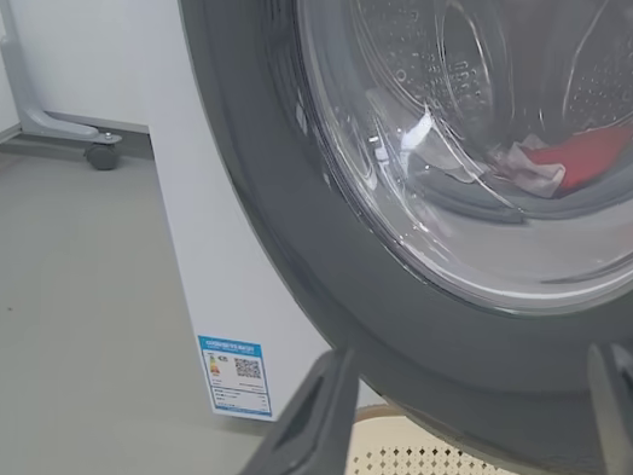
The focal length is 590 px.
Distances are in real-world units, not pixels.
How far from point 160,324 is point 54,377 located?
128 mm

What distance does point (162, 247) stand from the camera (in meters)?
0.910

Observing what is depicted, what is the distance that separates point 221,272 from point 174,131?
0.370 feet

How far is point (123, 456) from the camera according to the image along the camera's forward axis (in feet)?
1.985

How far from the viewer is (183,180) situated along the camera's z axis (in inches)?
18.10

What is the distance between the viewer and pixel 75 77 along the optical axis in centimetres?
114.7

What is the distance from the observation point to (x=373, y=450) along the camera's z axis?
47.1 cm

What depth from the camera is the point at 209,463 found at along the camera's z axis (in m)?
0.597

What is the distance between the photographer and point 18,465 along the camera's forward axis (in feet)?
1.942

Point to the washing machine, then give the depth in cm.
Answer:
(210, 259), 48.8 cm

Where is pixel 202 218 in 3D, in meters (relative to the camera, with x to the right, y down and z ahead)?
(-0.080, -0.013, 0.471)

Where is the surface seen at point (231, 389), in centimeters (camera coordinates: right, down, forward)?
(-7.5, 13.9, 56.3)

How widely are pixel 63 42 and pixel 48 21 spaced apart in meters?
0.036

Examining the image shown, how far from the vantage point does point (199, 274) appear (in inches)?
19.70
